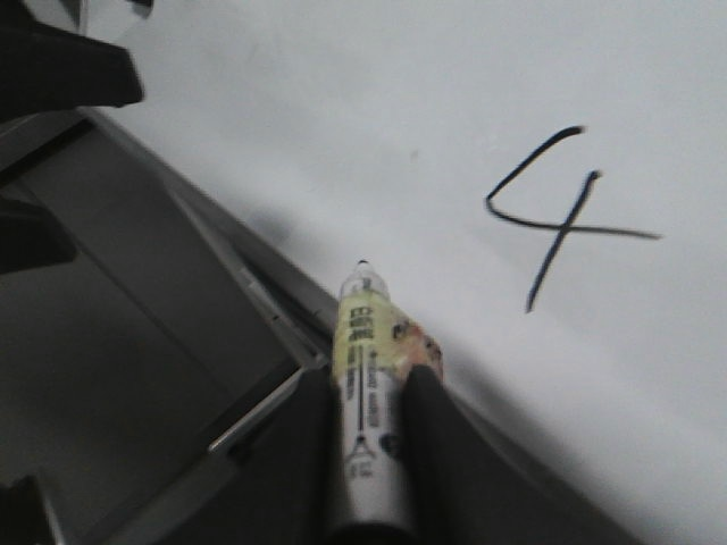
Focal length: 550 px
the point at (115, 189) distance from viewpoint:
898 millimeters
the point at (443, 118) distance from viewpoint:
270 millimeters
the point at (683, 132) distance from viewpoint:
188 millimeters
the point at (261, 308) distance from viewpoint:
1175 millimeters
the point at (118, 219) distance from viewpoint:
926 millimeters
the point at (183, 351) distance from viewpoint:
1140 millimeters
